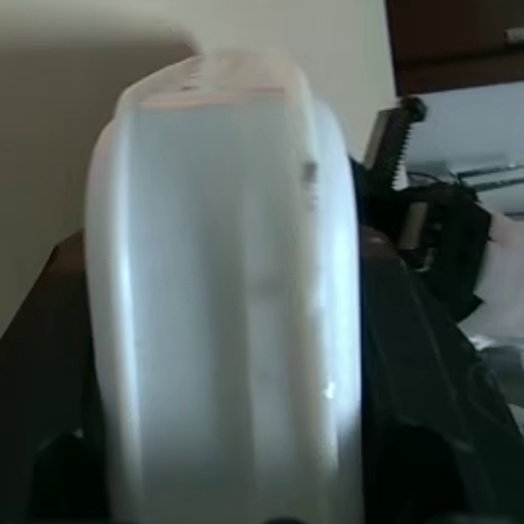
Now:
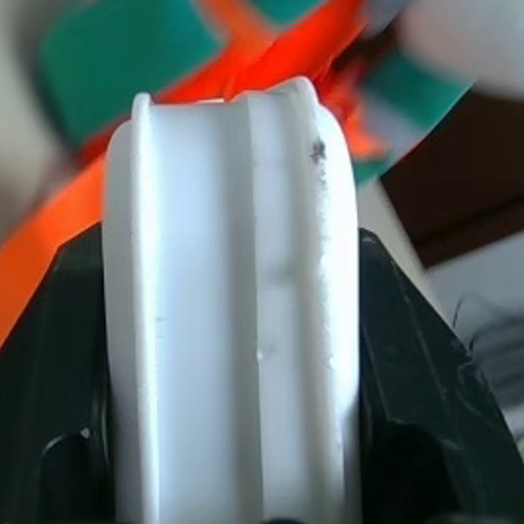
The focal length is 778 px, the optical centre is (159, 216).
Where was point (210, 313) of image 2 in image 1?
moved
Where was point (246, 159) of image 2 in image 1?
moved
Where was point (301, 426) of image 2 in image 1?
moved
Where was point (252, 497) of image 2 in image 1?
moved
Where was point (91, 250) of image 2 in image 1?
on the gripper
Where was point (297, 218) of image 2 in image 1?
moved
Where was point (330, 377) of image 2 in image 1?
moved
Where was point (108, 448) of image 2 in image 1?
on the gripper
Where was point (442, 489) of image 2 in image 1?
on the gripper
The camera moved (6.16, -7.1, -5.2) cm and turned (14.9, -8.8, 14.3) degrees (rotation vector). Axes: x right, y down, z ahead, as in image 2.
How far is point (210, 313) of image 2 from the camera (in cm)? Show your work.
In image 1: it moved, so can't triangulate
Depth ≈ 8.6 cm
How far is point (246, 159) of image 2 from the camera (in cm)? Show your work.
In image 1: it moved, so can't triangulate
Depth ≈ 8.9 cm
